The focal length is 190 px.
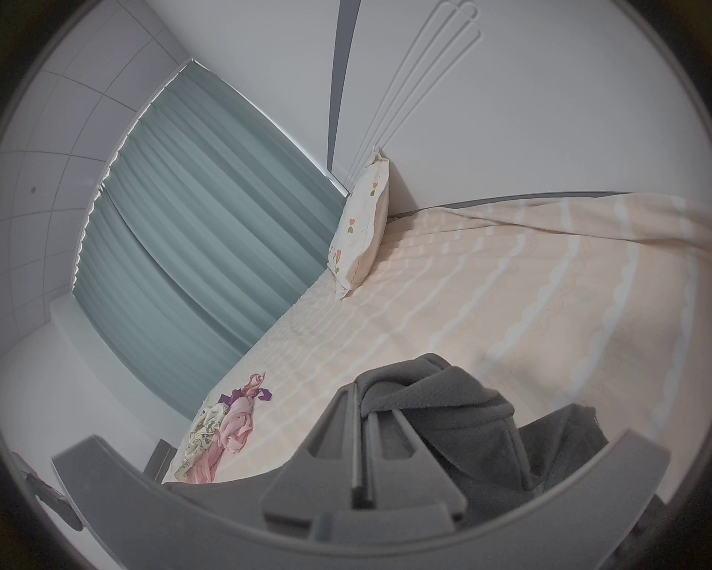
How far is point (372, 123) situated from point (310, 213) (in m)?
1.149

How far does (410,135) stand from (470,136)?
146mm

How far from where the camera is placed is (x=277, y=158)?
1267 mm

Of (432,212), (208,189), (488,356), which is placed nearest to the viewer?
(488,356)

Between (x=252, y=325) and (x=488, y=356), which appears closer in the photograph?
(x=488, y=356)

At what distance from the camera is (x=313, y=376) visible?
0.373 m

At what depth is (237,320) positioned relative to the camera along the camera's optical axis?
151.6 cm

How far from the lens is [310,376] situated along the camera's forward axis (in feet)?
1.240

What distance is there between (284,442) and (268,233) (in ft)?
4.735

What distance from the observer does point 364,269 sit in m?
0.552

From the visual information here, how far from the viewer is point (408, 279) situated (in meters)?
0.388

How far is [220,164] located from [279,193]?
1.883 feet

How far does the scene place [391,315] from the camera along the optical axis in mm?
339

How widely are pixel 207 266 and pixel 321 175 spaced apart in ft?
3.914

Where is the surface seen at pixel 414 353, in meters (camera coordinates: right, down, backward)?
(0.077, 0.089, -0.238)

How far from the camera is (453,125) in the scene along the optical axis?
23.3 centimetres

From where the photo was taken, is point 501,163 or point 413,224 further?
point 413,224

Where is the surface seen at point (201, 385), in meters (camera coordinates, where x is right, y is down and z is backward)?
(-1.592, 1.028, -1.510)

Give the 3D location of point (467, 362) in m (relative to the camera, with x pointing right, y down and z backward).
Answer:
(0.116, 0.080, -0.175)

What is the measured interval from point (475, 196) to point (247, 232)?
1531mm

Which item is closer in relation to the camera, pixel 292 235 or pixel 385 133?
pixel 385 133

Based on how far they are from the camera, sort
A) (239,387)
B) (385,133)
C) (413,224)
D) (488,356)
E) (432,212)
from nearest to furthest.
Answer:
(488,356)
(385,133)
(432,212)
(413,224)
(239,387)

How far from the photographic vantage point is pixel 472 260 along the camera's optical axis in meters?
0.279
